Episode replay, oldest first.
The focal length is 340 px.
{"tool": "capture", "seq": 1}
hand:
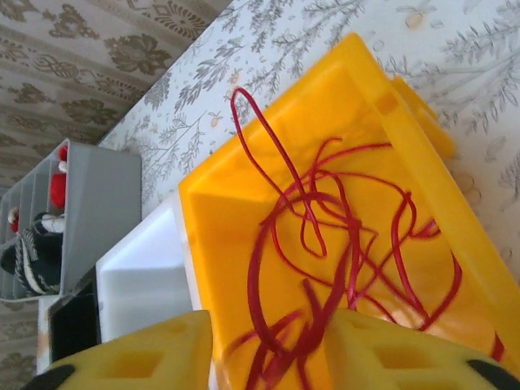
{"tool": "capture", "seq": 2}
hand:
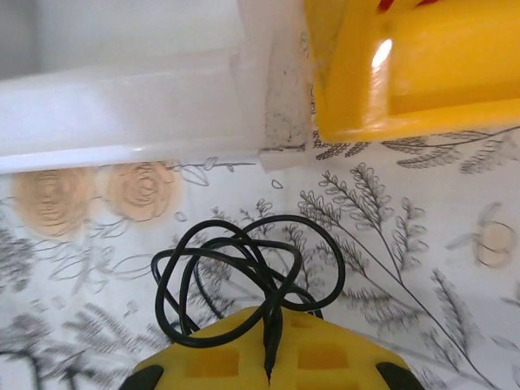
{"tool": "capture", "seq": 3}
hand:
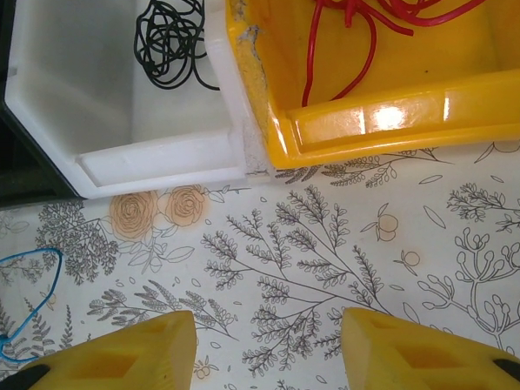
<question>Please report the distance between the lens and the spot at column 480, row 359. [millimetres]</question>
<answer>63 millimetres</answer>
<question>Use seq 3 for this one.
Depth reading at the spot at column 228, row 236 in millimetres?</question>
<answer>201 millimetres</answer>
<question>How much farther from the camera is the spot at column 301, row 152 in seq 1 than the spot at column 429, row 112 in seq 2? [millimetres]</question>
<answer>107 millimetres</answer>
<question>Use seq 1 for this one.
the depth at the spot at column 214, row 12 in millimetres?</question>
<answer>346 millimetres</answer>
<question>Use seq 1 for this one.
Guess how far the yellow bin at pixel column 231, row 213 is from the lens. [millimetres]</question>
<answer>198 millimetres</answer>
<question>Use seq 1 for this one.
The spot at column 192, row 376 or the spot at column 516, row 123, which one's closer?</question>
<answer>the spot at column 192, row 376</answer>
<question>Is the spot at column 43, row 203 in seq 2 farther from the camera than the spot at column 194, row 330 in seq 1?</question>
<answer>yes</answer>
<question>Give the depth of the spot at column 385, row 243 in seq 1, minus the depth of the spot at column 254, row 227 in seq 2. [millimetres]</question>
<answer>64 millimetres</answer>
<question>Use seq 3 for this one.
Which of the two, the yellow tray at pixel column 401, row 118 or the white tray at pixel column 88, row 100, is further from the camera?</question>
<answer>the white tray</answer>
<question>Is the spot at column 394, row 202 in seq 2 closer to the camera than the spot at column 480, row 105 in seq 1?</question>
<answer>yes</answer>
